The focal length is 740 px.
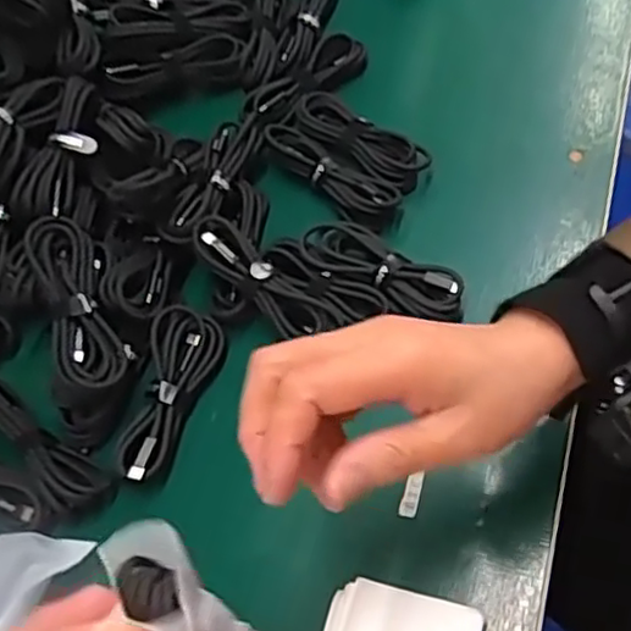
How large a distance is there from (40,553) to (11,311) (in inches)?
6.81

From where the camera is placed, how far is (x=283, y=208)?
0.561 metres

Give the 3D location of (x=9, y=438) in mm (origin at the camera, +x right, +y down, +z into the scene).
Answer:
(-170, 75, 479)

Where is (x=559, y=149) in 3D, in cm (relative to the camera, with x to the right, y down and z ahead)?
(17.7, -11.9, 51.9)

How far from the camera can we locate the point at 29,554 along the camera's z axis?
1.435 ft

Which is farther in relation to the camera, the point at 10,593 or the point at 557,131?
the point at 557,131

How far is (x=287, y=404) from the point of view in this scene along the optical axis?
0.890 ft

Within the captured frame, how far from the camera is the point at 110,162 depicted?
1.837ft

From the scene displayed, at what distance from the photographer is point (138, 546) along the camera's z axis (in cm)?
27.1

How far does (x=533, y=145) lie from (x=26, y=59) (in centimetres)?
36.9

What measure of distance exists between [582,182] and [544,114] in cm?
6.8

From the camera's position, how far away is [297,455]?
27.3 centimetres

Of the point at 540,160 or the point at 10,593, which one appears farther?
the point at 540,160

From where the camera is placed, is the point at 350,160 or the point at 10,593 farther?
the point at 350,160

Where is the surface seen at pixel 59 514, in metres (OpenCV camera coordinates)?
(-0.139, 0.116, 0.457)

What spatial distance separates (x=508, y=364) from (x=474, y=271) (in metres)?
0.211

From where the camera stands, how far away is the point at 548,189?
502 mm

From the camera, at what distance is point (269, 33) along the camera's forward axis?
611 mm

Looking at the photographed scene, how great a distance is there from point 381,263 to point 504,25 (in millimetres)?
246

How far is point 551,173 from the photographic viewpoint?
0.512 metres

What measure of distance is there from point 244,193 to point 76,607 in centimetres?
35.4
